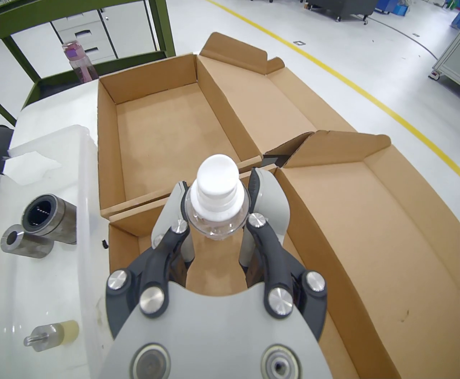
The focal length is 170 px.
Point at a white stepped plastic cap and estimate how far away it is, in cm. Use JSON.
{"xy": [217, 191], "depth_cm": 7.7}
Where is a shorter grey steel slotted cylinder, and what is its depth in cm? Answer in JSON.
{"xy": [55, 217], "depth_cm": 19.5}
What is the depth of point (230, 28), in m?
2.173
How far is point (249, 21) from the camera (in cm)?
233.1
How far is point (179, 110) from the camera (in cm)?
37.8
